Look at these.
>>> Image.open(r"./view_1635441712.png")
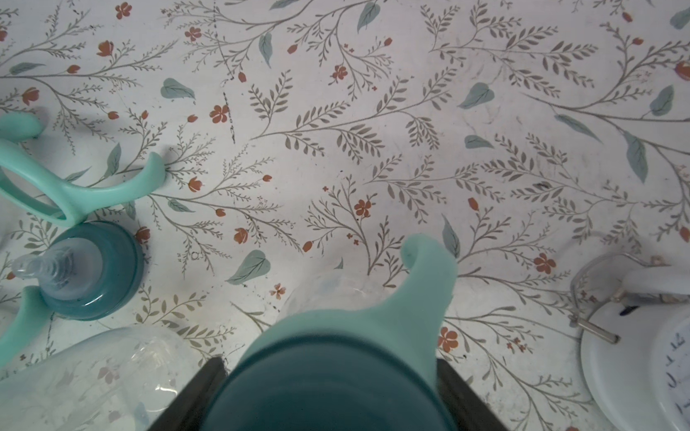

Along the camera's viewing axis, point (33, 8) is 25 cm out.
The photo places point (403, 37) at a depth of 25 cm.
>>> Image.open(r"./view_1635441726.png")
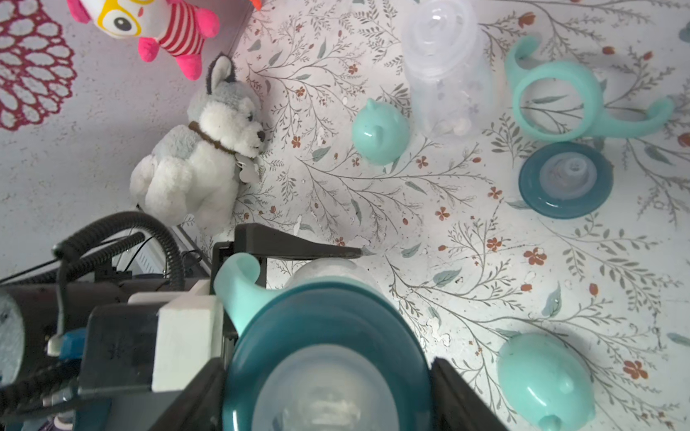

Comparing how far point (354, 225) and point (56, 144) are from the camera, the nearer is point (354, 225).
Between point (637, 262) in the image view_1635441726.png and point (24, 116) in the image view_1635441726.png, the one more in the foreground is point (637, 262) in the image view_1635441726.png.
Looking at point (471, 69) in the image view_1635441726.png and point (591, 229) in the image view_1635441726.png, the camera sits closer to point (471, 69) in the image view_1635441726.png.
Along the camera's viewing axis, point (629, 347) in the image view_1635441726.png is 25 cm out.
